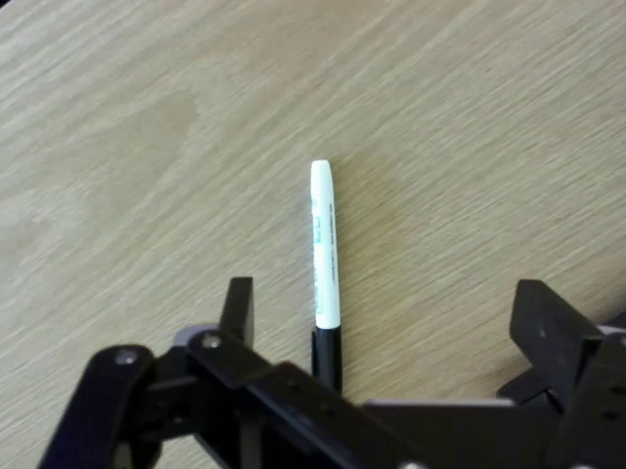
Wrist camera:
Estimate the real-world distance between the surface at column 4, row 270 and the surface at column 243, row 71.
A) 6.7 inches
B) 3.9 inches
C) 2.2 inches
A) 6.7 inches

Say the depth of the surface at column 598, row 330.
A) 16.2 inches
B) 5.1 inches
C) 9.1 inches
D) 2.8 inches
B) 5.1 inches

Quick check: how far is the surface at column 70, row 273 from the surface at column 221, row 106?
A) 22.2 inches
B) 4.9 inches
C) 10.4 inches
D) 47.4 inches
B) 4.9 inches

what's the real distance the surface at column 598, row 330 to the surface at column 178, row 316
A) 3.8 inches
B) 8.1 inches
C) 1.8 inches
B) 8.1 inches

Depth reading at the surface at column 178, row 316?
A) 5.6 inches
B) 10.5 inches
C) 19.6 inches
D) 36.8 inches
B) 10.5 inches

